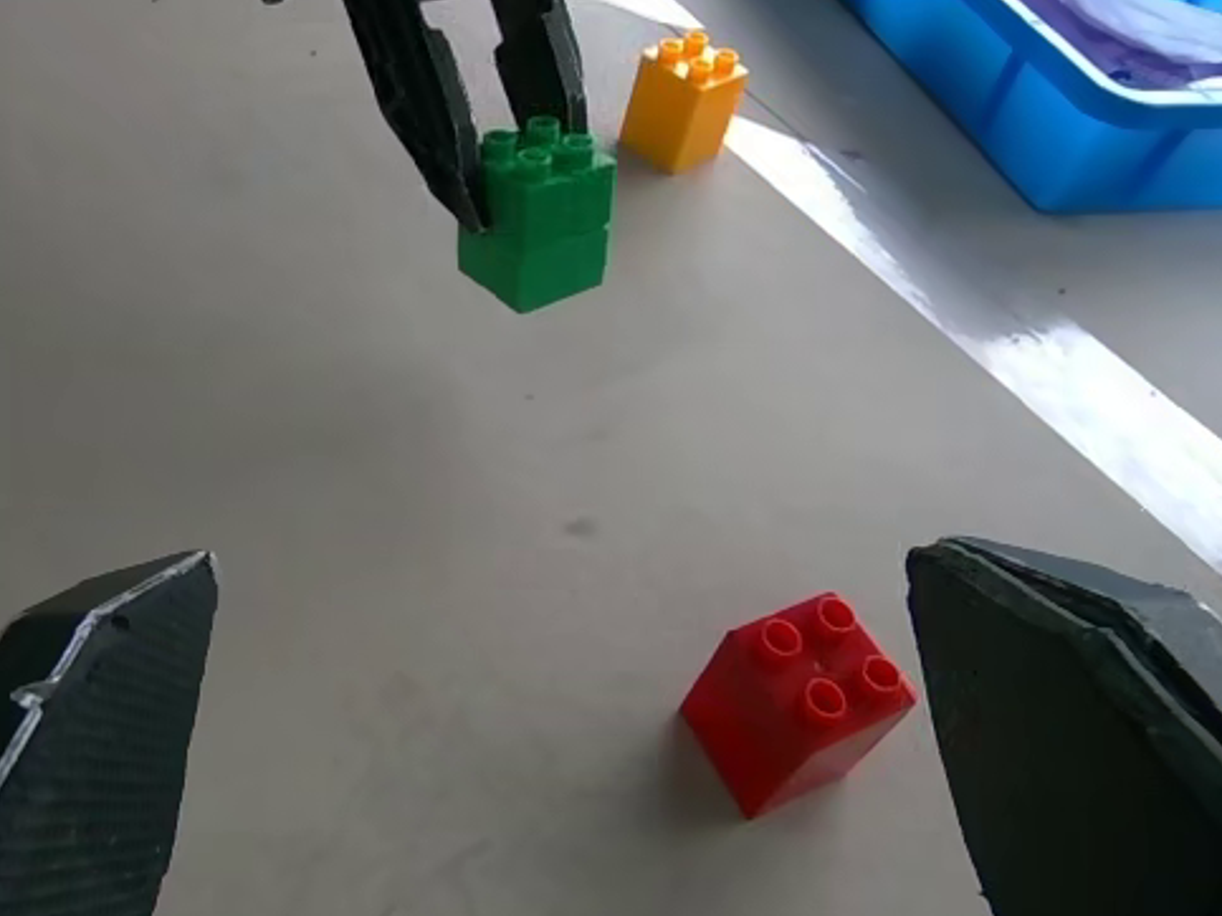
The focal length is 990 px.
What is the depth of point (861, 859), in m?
0.214
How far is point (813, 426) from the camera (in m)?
0.297
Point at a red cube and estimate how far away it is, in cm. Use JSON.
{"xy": [800, 702], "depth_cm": 20.0}
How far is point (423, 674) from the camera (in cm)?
23.0
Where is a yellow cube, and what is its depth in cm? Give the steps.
Pixel: (686, 94)
Opposite edges: (659, 171), (705, 35)
Apparent size = sqrt((705 - 659)^2 + (171 - 35)^2) = 144 px
Physical size: about 5.1 cm
Depth = focal length * physical size / apparent size = 990 * 5.1 / 144 = 35.1 cm
